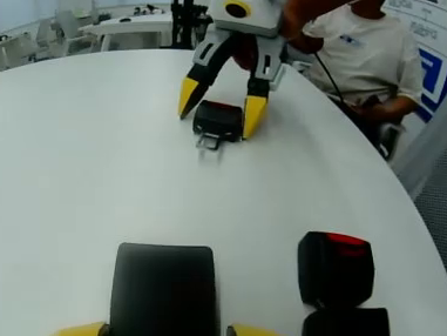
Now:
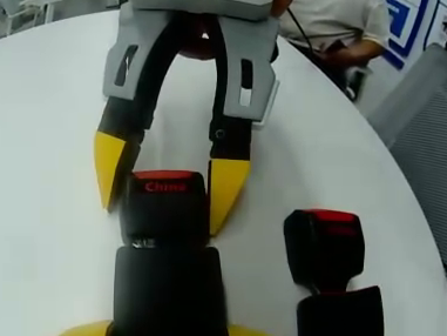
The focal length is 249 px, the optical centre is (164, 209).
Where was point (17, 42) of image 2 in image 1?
[73, 64]
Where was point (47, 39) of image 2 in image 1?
[103, 65]
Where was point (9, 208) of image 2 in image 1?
[49, 197]
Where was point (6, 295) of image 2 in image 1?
[28, 267]
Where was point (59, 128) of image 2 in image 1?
[106, 141]
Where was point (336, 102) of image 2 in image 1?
[361, 149]
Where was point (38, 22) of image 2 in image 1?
[94, 50]
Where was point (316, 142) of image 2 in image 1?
[337, 182]
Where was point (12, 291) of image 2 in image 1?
[34, 265]
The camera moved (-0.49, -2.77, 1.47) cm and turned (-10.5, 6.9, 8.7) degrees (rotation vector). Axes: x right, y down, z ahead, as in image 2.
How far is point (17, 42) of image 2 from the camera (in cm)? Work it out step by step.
In image 1: (73, 64)
Lens distortion: too large to triangulate
Estimated depth: about 39.8 cm
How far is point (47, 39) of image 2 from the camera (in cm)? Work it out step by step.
In image 1: (103, 65)
Lens distortion: too large to triangulate
Estimated depth: about 37.7 cm
